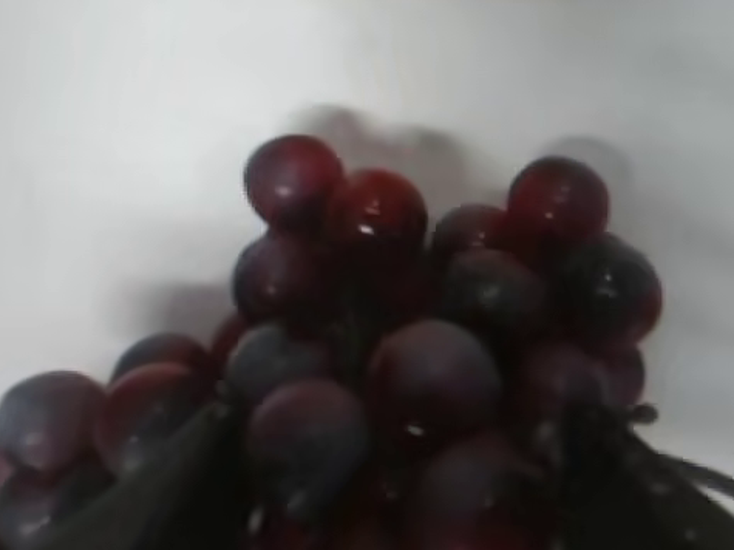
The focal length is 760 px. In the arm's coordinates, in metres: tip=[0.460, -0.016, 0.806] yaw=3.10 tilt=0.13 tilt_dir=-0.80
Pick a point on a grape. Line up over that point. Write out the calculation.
Grape: pixel (402, 345)
Spot straight below the gripper: (404, 464)
Gap right in the image ≈ -0.001 m
Gap up in the image ≈ 0.021 m
Image right, in the arm's axes = (cos(yaw), sin(yaw)) = (cos(3.10), sin(3.10)) = (-0.999, 0.042)
Image up, in the arm's axes = (-sin(yaw), cos(yaw)) = (-0.042, -0.999)
Move = gap right * image right + gap up * image up = -0.001 * (-0.999, 0.042) + 0.021 * (-0.042, -0.999) = (0.000, -0.021) m
Target = tip + move = (0.460, -0.016) + (0.000, -0.021) = (0.460, -0.037) m
Length of the move = sqrt(0.000^2 + (-0.021)^2) = 0.021 m
Lined up already (within 0.02 m)? 0.021 >= 0.02, so no
